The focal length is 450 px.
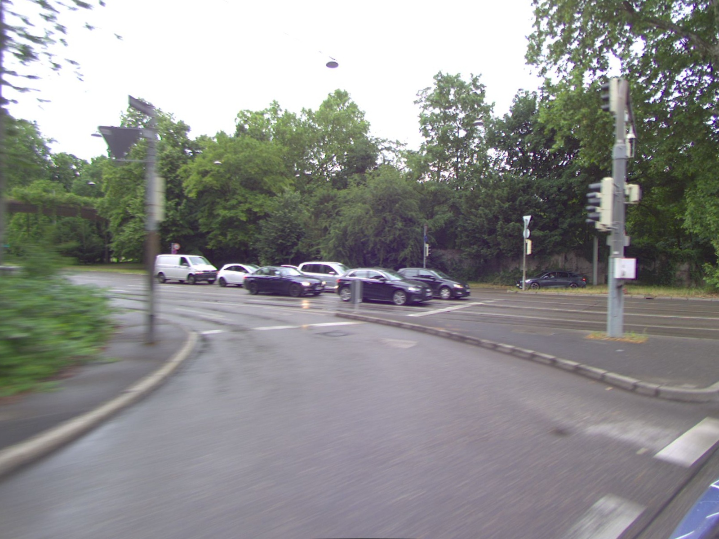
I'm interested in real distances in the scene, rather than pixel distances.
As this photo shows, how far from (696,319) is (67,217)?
79.4 meters

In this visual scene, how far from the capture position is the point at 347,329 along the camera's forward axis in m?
11.1

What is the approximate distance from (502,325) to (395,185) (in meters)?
24.4

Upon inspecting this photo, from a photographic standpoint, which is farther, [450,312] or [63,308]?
[450,312]

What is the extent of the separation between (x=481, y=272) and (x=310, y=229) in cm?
1543

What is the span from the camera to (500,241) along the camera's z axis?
34179 millimetres

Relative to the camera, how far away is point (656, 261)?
3707 cm

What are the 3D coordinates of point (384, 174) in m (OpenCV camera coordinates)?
(2.03, -7.22, 35.12)

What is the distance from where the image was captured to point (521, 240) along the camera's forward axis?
33.0m

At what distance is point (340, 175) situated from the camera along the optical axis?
52.7 metres

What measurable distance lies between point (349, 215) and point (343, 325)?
2527cm

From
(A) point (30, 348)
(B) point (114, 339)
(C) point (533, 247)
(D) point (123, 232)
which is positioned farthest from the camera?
(D) point (123, 232)

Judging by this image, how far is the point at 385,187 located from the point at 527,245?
37.5ft

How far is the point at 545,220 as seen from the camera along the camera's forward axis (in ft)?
114

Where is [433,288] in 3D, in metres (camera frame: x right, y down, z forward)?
(3.53, 0.85, 21.02)

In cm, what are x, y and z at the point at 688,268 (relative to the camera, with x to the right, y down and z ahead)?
(2705, -6, 3625)

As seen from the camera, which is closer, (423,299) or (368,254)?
(423,299)

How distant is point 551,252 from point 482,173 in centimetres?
982

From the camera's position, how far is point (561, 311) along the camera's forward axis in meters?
15.6

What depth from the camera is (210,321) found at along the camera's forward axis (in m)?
12.9

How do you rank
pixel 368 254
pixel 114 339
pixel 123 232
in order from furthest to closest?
pixel 123 232, pixel 368 254, pixel 114 339

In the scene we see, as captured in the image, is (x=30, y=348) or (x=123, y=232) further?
(x=123, y=232)

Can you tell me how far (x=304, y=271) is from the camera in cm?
2281
